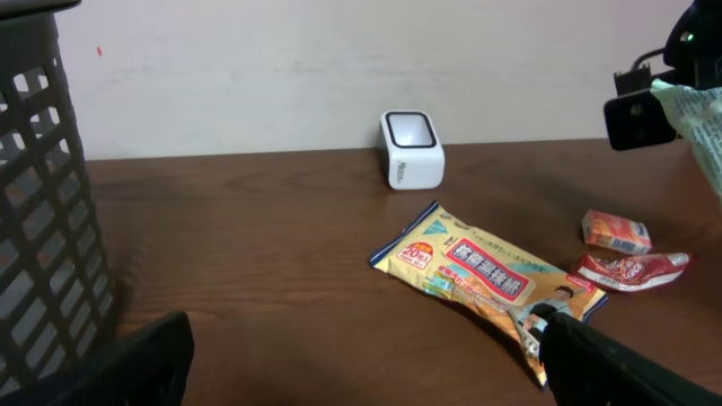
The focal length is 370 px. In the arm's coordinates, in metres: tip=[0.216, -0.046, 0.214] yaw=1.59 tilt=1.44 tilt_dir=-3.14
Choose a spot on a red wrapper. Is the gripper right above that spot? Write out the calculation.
Red wrapper: pixel (633, 274)
Where the gripper would land: below the image
Offset right in the image ≈ 0.324 m
Offset up in the image ≈ 0.239 m
Image right, in the arm's axes = (cos(yaw), sin(yaw)) = (cos(1.59), sin(1.59)) = (-0.019, 1.000)
Image up, in the arm's axes = (-sin(yaw), cos(yaw)) = (-1.000, -0.019)
Move = offset right × image right + offset up × image up = 0.324 × (-0.019, 1.000) + 0.239 × (-1.000, -0.019) = (-0.245, 0.319) m
New position = tip + move = (0.216, -0.046) + (-0.245, 0.319) = (-0.029, 0.273) m
Length of the move = √((-0.245)² + 0.319²) = 0.402 m
Lined up (within 0.02 m)? 0.402 ≥ 0.02, so no
